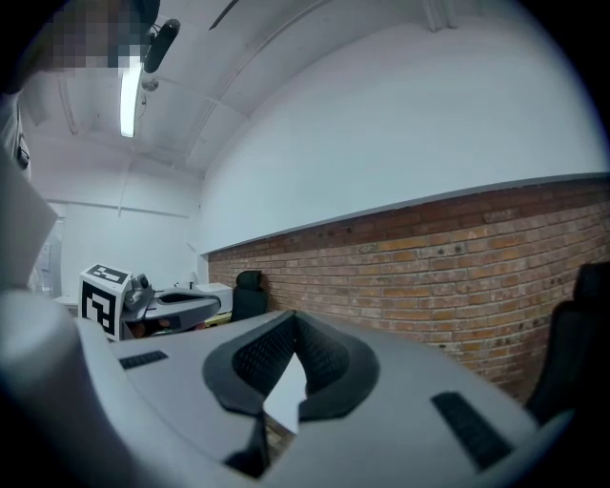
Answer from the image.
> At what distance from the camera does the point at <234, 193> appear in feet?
4.7 ft.
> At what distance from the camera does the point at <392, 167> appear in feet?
1.8 ft.
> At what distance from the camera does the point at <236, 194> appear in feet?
4.5 ft.
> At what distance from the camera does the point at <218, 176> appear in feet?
6.0 ft.
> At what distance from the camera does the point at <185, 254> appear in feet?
6.7 ft.
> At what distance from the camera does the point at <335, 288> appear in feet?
2.7 ft.
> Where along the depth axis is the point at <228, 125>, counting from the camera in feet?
5.0 ft.
